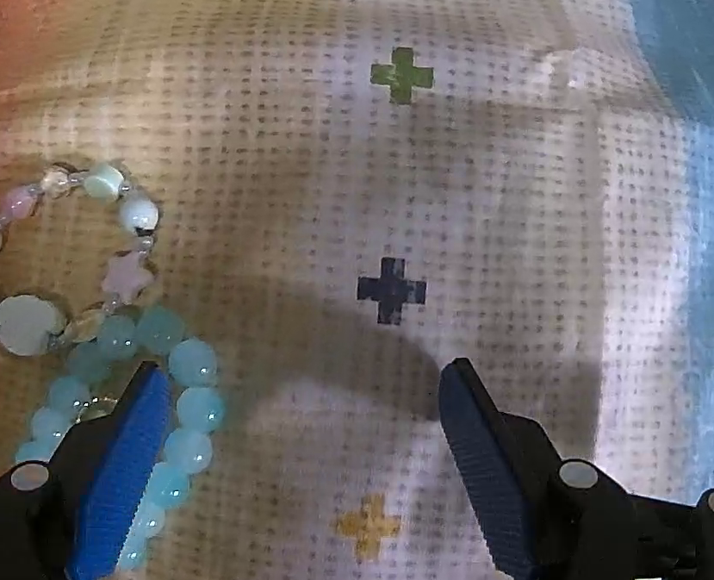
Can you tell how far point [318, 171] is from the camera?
around 132 mm

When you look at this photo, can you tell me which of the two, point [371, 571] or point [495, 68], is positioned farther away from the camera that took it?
point [495, 68]

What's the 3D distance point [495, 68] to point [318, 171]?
around 59 mm

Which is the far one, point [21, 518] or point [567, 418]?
point [567, 418]

